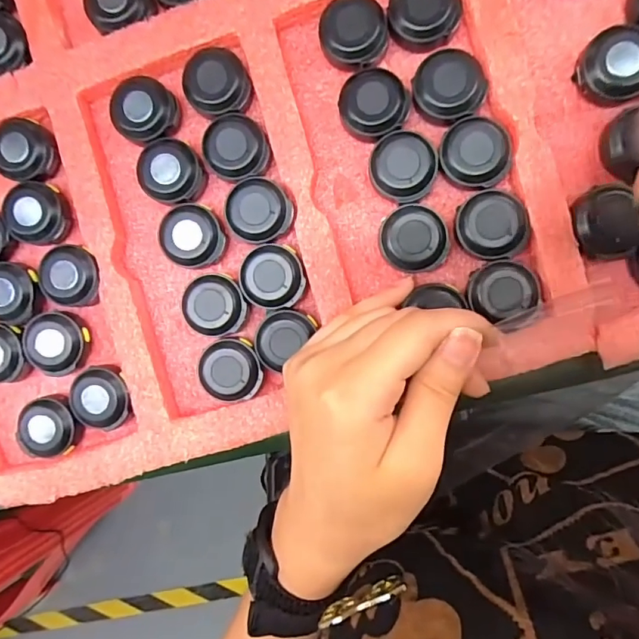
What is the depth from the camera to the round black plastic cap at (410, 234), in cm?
21.2
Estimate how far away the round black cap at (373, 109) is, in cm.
21.1
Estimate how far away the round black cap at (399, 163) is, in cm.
21.1
